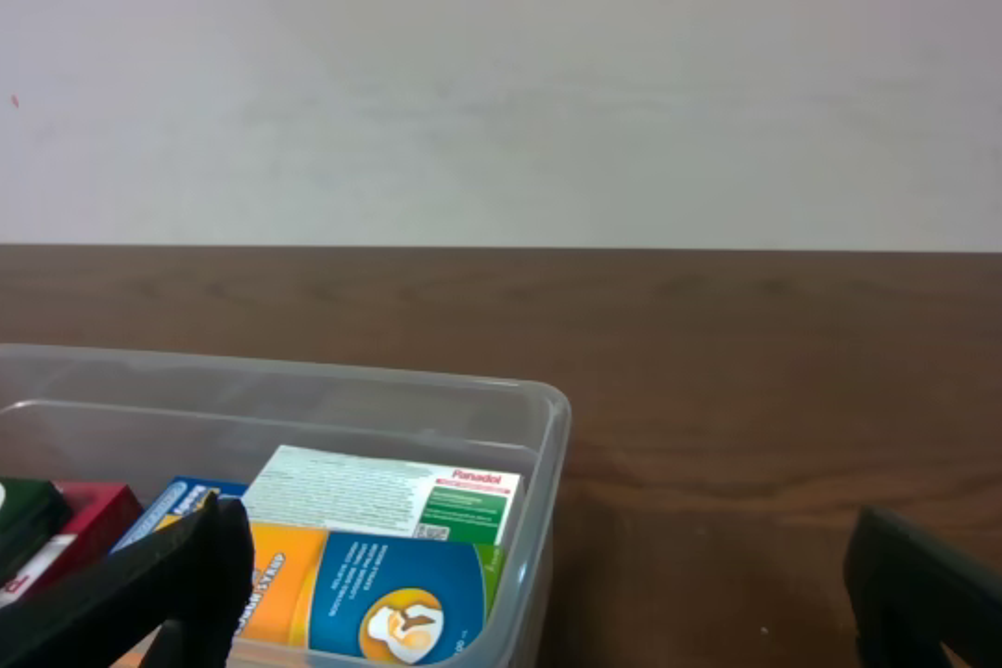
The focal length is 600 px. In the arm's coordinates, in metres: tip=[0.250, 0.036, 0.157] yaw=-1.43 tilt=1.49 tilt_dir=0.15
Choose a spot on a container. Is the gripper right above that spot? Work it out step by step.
Container: at (77, 414)
Going straight down, the gripper lands: below the picture
Offset right in the picture ~ -0.265 m
Offset up in the picture ~ 0.191 m
Picture right, in the arm's axes = (cos(yaw), sin(yaw)) = (cos(-1.43), sin(-1.43)) = (0.140, -0.990)
Picture up, in the arm's axes = (-sin(yaw), cos(yaw)) = (0.990, 0.140)
Move = offset right * picture right + offset up * picture up = -0.265 * (0.140, -0.990) + 0.191 * (0.990, 0.140) = (0.152, 0.289) m
New position = tip + move = (0.250, 0.036) + (0.152, 0.289) = (0.402, 0.325) m
Distance to move = sqrt(0.152**2 + 0.289**2) = 0.327 m
Lined up (within 0.02 m)? 0.327 >= 0.02, so no
